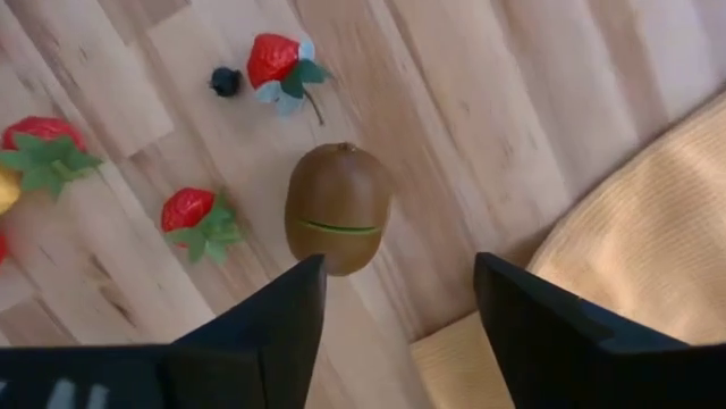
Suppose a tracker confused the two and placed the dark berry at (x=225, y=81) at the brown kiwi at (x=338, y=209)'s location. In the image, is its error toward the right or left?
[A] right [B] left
[A] right
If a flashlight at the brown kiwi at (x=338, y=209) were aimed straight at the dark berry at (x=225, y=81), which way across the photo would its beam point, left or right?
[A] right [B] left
[B] left
